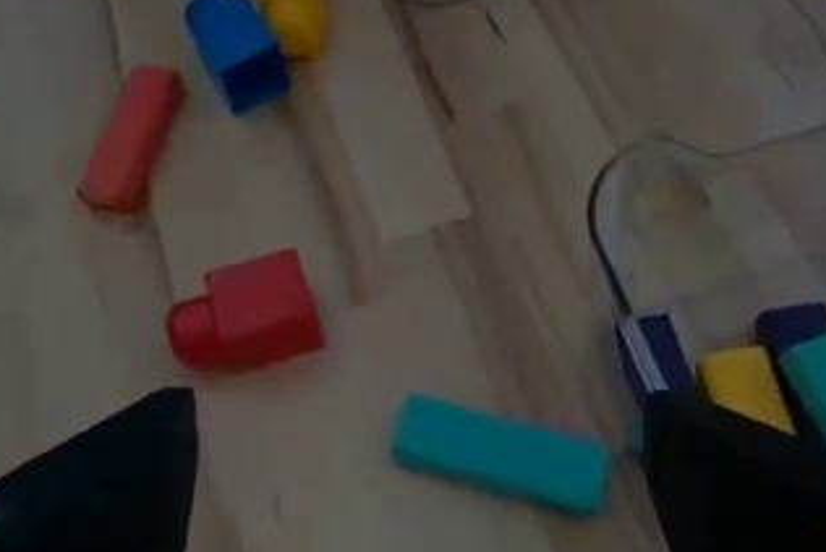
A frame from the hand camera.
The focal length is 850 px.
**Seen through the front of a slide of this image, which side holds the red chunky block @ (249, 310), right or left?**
Left

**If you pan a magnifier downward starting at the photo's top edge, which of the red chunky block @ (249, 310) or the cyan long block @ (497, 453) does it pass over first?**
The red chunky block

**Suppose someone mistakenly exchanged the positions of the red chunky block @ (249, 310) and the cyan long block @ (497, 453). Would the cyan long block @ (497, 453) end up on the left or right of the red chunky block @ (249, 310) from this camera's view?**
Left

